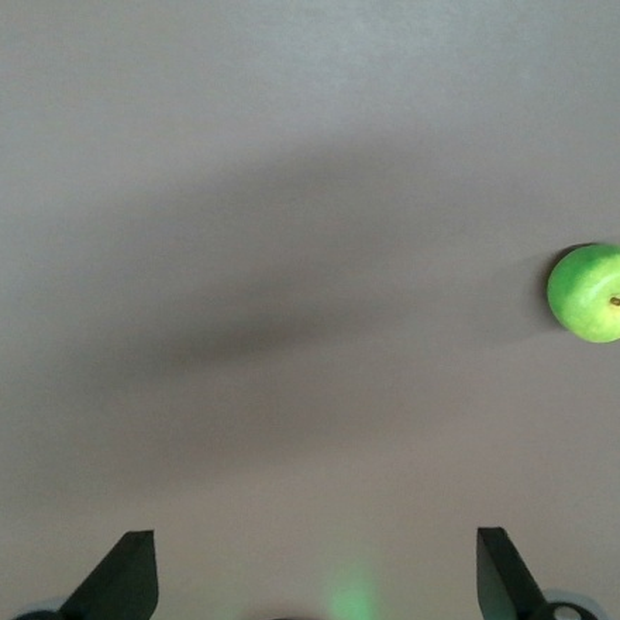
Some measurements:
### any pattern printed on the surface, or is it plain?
It's plain, with just some soft shadows and a faint green glow on it.

### Quick one: lateral offset from the jaws to the apple at (602, 295) (mm)? Tell me briefly.
Something like 211 mm right.

### how far ahead of the gripper tips is the apple at (602, 295) along its axis
(in mm) Tell me briefly.
274 mm from the fingertips.

### Given the wrist camera frame, should the end effector be moved up or down to point directly at the apple at (602, 295)? Answer in a sentence.
Go up to aim at the apple at (602, 295).

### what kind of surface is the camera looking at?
A plain, smooth grey surface

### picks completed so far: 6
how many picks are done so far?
6 picks are done so far.

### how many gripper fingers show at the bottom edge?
Two dark gripper fingers are visible.

